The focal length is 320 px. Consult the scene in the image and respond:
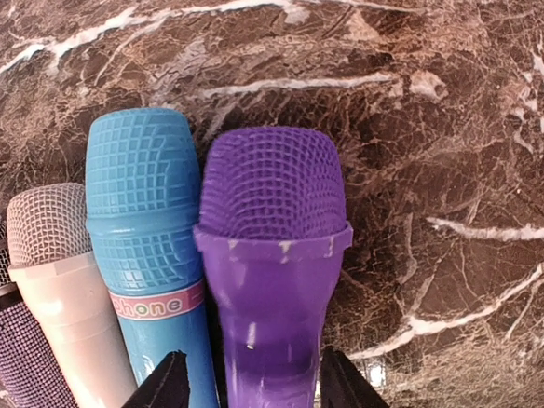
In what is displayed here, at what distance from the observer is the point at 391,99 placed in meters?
0.12

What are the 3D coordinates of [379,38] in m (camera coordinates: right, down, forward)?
(0.046, -0.070, 0.118)

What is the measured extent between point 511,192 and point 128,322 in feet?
0.54

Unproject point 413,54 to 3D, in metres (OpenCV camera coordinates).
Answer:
(0.060, -0.063, 0.116)

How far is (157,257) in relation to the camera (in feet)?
0.31

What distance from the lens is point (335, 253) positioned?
0.09 meters

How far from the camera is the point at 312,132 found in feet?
0.30

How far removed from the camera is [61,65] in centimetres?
13.8

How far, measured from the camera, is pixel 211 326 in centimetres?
12.2

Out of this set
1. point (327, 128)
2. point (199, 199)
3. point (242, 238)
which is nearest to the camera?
point (242, 238)

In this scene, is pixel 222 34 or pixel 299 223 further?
pixel 222 34

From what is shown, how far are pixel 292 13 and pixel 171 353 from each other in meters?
0.14

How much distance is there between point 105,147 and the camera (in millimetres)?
93

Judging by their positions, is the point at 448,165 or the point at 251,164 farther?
the point at 448,165

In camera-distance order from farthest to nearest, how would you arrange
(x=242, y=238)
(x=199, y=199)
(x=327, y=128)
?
(x=327, y=128), (x=199, y=199), (x=242, y=238)

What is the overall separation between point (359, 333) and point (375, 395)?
0.06 m

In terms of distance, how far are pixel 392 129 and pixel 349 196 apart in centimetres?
3.2

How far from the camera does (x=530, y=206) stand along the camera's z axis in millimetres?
113

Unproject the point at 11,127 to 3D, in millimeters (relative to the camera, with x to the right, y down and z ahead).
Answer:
(-158, -48, 145)

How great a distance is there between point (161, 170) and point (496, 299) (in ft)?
0.49

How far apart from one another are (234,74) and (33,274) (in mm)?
114

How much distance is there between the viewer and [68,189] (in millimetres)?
104

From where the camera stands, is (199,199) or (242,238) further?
(199,199)
